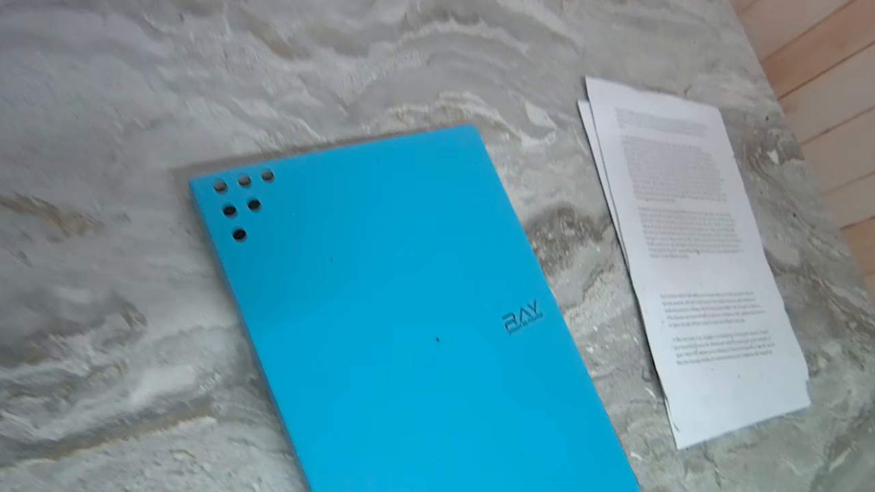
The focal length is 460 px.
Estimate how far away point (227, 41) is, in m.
0.320
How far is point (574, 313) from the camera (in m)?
0.376
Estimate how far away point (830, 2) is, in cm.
57.2
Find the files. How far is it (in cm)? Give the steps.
Pixel: (693, 256)
Opposite edges: (651, 92), (747, 426)
Span in the image = √((747 − 651)² + (426 − 92)²) = 348 px
Actual span ≈ 32.7 cm
Distance = focal length × actual span ÷ span in the image = 460 × 32.7 ÷ 348 = 43.2 cm
